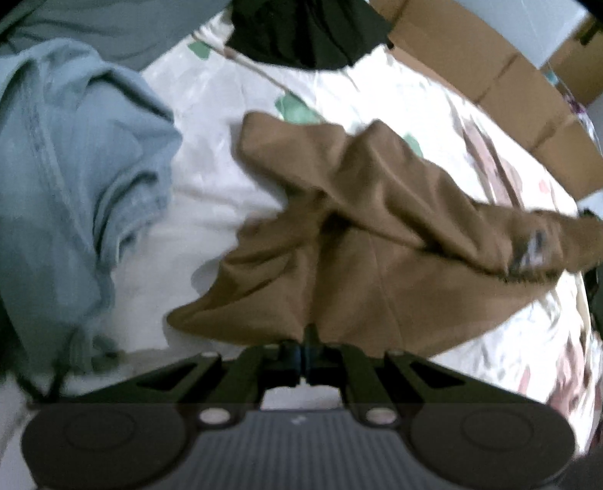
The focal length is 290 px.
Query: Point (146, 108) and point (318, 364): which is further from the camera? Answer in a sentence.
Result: Between point (146, 108) and point (318, 364), the object deeper in the scene is point (146, 108).
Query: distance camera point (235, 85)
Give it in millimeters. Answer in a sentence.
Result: The range from the camera to point (235, 85) is 321 mm.
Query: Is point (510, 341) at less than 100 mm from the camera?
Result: No
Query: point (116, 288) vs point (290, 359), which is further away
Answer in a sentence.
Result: Between point (116, 288) and point (290, 359), the more distant from the lens is point (116, 288).
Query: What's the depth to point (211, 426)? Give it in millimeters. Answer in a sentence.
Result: In this image, the depth of point (211, 426) is roughly 52 mm.
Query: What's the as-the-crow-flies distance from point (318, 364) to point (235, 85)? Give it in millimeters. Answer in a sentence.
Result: A straight line from point (318, 364) to point (235, 85) would be 350 mm long.
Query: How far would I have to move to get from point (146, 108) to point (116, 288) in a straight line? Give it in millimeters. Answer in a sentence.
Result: From point (146, 108) to point (116, 288) it is 158 mm.
